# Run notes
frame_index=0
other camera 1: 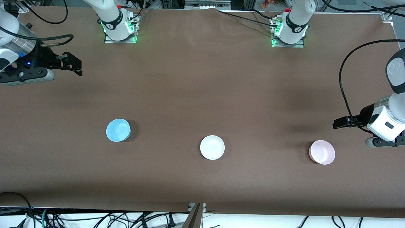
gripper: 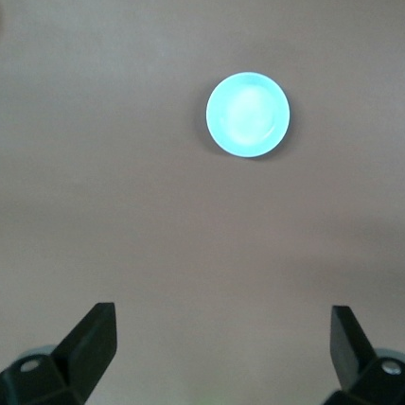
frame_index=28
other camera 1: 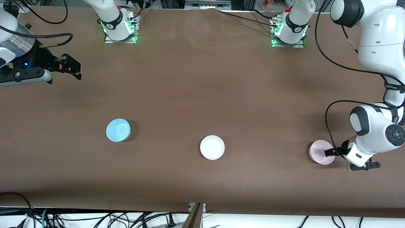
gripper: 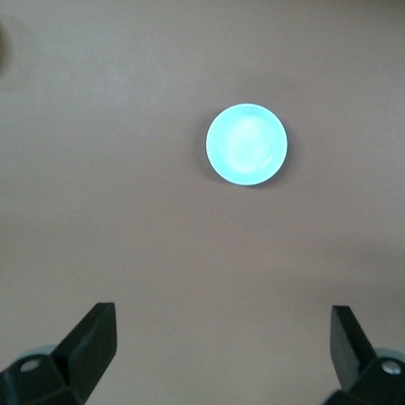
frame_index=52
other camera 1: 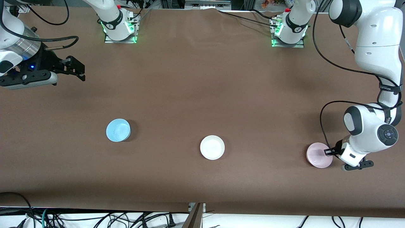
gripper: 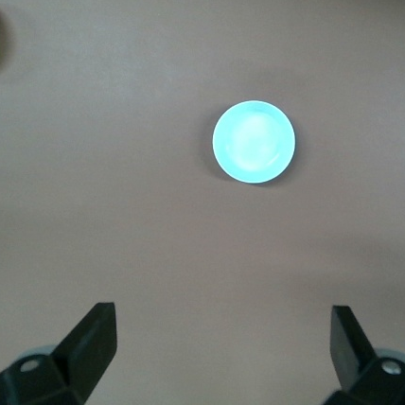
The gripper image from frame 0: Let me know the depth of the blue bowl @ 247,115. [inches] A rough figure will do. The blue bowl @ 247,115 sits about 22 in away.
